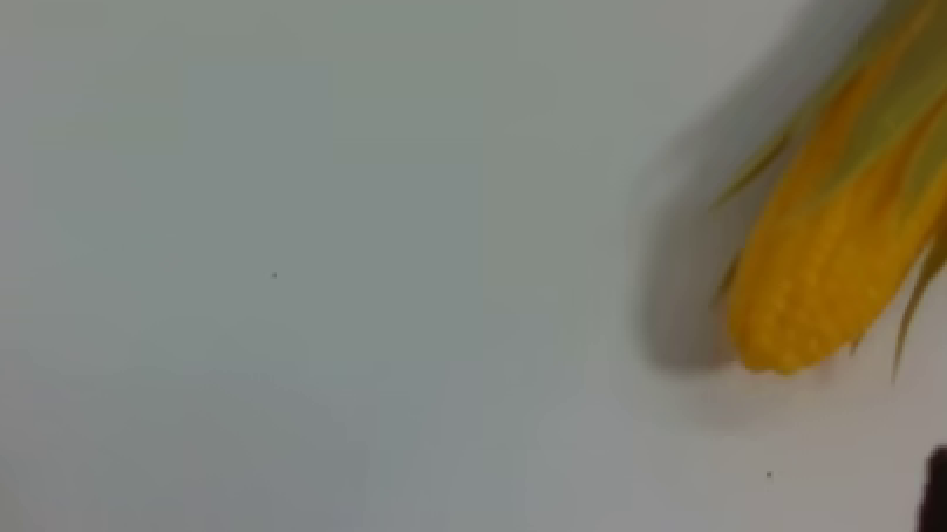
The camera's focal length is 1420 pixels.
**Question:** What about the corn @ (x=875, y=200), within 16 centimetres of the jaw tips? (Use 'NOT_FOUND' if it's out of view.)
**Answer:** Nope.

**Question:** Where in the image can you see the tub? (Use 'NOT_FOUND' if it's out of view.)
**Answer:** NOT_FOUND

